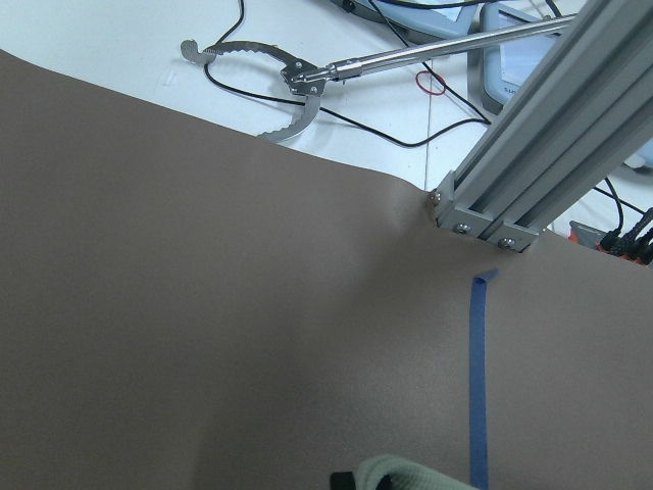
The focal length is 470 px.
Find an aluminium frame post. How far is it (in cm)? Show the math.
Position in the image: (520, 132)
Opposite edges: (519, 91), (615, 169)
Size in pixels = √((615 - 519)² + (169 - 91)²) = 124 px
Physical size ≈ 6.6 cm
Distance from the camera = focal length · physical size / size in pixels = 470 · 6.6 / 124 = 25.0 cm
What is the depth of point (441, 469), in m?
0.233
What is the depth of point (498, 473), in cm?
24.0
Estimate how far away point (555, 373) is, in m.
0.282
